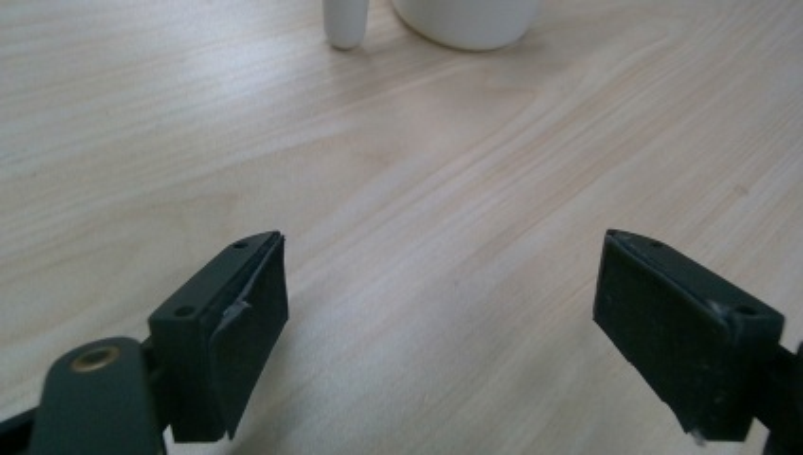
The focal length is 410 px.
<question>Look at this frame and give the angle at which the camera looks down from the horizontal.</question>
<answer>57°</answer>
